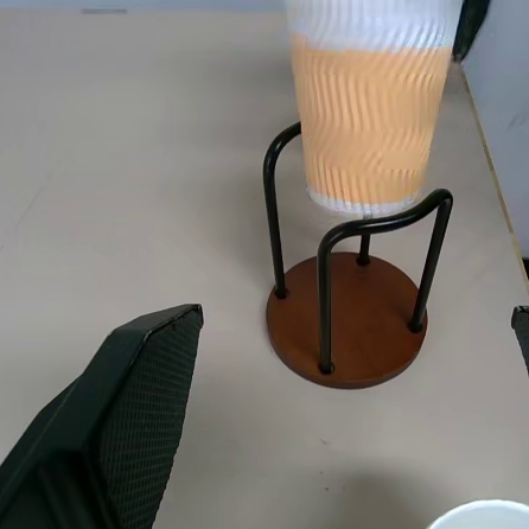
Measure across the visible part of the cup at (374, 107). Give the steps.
Physical size ≈ 5.8 cm
Edge pixels: (299, 107), (438, 107)
Apparent size = 438 - 299 = 139 px
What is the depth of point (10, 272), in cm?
33.4
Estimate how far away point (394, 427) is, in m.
0.259
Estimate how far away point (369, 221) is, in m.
0.202
